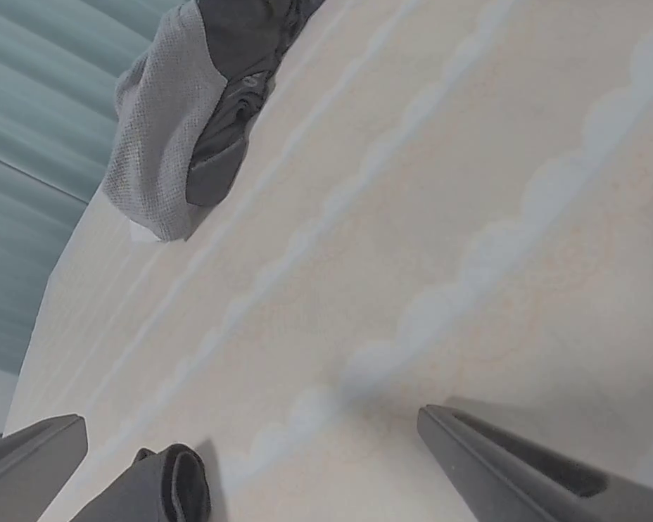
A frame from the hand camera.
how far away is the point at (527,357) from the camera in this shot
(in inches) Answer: Maybe 4 inches.
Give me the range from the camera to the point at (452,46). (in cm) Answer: About 16 centimeters.
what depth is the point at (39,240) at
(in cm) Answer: Approximately 143 centimeters.
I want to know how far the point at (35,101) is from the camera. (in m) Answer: Close to 1.07 meters.
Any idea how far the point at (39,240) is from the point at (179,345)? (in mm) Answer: Straight line: 1779 millimeters.
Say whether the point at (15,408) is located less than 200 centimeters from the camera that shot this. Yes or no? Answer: Yes
